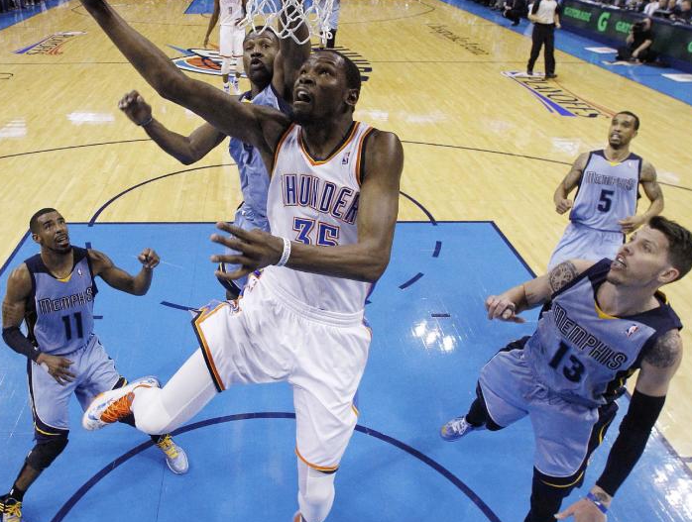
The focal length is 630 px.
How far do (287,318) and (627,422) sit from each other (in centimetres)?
144

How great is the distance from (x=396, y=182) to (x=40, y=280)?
193 cm

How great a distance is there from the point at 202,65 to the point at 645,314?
12653mm

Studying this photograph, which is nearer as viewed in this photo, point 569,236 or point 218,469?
point 218,469

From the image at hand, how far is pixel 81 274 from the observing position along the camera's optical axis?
329cm

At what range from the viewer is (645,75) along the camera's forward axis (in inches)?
574

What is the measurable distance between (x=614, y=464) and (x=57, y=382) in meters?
2.64

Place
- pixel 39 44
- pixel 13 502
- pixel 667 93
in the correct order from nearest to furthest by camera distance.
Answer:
pixel 13 502 < pixel 667 93 < pixel 39 44

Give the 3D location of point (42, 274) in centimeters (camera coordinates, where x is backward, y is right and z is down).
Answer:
(-316, -154, 7)

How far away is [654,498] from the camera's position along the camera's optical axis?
3.71 m

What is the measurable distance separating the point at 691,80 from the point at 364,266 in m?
14.7

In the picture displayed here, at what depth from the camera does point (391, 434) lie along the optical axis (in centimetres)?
409

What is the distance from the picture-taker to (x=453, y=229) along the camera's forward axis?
6.89 metres

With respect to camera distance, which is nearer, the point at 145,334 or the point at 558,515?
the point at 558,515

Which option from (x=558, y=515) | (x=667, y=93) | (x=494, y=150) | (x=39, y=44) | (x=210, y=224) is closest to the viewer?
(x=558, y=515)

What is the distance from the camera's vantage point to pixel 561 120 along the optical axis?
11.0 meters

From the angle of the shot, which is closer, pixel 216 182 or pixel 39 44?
pixel 216 182

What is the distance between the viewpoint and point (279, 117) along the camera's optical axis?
2.60 m

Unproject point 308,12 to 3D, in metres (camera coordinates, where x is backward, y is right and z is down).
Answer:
(-3.97, -0.23, -1.54)

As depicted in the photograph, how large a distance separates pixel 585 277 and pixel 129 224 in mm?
5147

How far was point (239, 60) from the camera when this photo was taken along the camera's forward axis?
13.3 m

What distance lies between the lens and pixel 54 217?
3198 millimetres

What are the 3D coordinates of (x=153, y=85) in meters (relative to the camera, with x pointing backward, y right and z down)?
(-2.33, -0.71, -0.65)
